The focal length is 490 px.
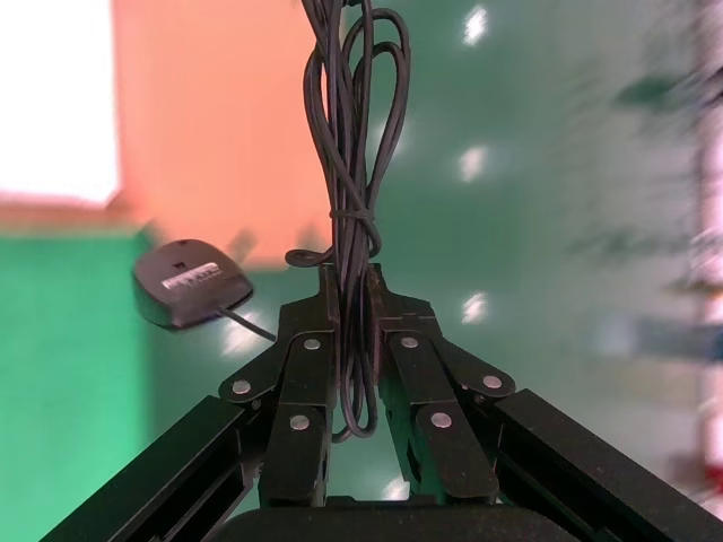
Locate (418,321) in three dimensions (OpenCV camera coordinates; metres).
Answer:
(0.014, 0.013, 0.129)

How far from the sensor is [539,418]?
3.68 inches

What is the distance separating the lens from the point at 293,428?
0.087 m

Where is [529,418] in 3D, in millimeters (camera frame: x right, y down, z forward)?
(31, 27, 93)

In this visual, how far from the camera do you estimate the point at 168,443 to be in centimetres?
8.3

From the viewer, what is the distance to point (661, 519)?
0.072m

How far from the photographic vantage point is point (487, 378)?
106 mm

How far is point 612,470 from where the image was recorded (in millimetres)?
81

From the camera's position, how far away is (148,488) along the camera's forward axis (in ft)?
0.239

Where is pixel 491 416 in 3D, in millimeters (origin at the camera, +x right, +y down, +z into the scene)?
(25, 28, 98)

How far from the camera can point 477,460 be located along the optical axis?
0.080 m

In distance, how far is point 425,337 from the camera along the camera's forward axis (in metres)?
0.120
